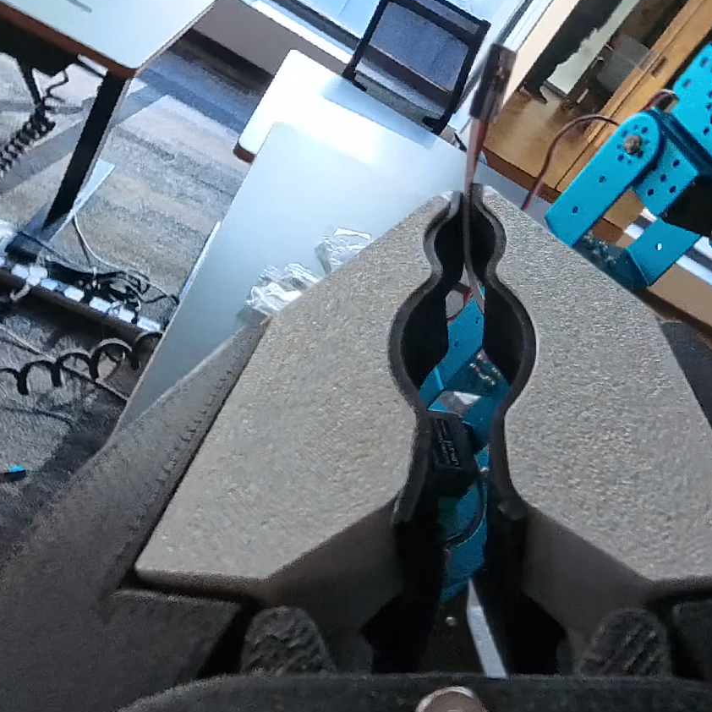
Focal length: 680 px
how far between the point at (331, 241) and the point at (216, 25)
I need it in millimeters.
3089 millimeters

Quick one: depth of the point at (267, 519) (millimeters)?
76 millimeters

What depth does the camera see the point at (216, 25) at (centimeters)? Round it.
326 centimeters

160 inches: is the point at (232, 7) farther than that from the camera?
No

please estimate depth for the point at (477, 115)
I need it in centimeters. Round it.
13 centimeters

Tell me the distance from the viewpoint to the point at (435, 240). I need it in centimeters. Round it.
11 centimeters

